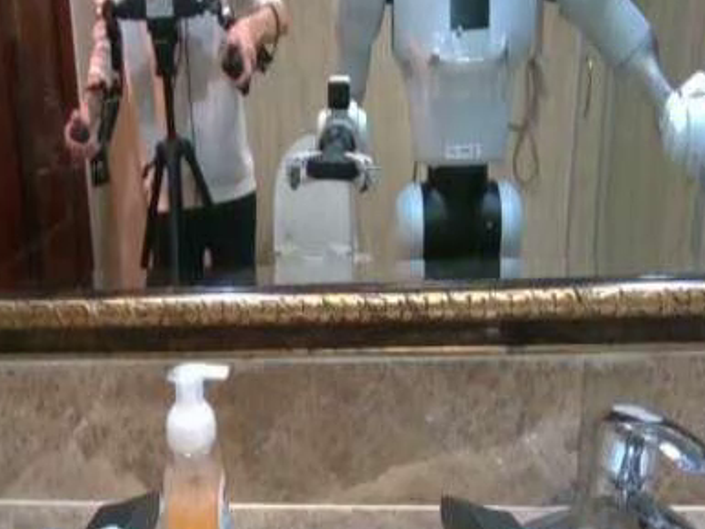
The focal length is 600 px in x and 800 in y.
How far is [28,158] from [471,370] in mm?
1748

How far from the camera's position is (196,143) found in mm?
1403

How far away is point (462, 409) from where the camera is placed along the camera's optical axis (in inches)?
23.64

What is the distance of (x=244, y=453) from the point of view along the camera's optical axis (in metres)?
0.598

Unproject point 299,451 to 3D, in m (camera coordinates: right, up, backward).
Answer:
(-0.056, -0.143, -0.601)

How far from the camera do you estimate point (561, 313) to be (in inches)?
22.06

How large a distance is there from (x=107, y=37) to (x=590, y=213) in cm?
218.2

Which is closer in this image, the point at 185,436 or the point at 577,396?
the point at 185,436

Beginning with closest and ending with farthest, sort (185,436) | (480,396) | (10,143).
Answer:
(185,436), (480,396), (10,143)

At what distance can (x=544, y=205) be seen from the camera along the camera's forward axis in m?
2.706

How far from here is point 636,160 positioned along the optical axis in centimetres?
253.7

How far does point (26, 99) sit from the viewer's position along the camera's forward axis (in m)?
1.812

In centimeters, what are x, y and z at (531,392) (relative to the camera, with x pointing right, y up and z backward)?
(17.1, -9.4, -60.0)

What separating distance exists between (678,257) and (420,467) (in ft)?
6.591

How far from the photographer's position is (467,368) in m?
0.592

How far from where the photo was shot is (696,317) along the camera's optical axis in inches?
23.33

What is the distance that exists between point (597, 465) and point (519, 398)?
9.1 cm

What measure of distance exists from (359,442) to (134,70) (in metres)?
1.034

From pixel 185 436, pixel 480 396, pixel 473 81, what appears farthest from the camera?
pixel 473 81

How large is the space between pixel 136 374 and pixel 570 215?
2.489 metres

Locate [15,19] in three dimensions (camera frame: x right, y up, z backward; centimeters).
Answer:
(-105.3, 57.9, -176.8)

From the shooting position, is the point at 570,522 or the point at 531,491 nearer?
the point at 570,522

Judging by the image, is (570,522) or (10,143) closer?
(570,522)
